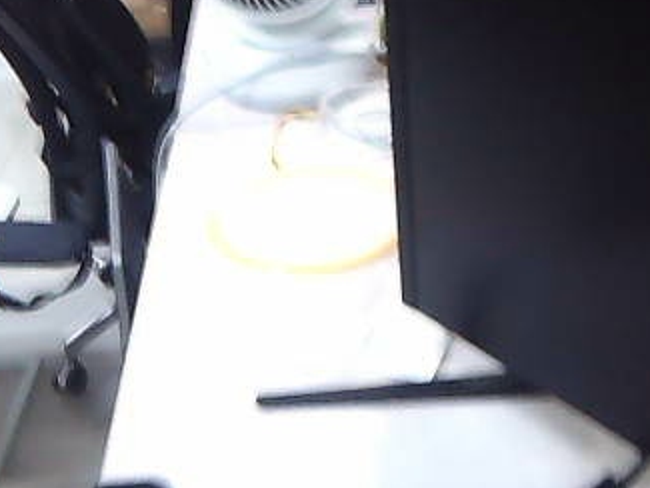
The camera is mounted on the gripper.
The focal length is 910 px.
what is distance of pixel (465, 475) to the camera
Use metres. Answer in JSON.
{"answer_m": 0.571}
How far away from the viewer does pixel (395, 259) sit? Use metres. Answer in JSON.
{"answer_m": 0.668}
How far into the scene is pixel (17, 195), counting from the camera? Use metres. Answer in JSON.
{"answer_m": 1.683}
what depth is pixel (31, 393) at
Use metres. Answer in JSON.
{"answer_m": 1.786}
between pixel (199, 331) and pixel (621, 47) which is further from camera
Answer in JSON.
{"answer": "pixel (199, 331)"}
Estimate the camera's range to pixel (169, 267). Use metres. Answer in JSON.
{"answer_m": 0.792}
How far apart, point to point, are pixel (621, 47) and pixel (465, 475)? Use metres. Answer in JSON.
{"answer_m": 0.287}
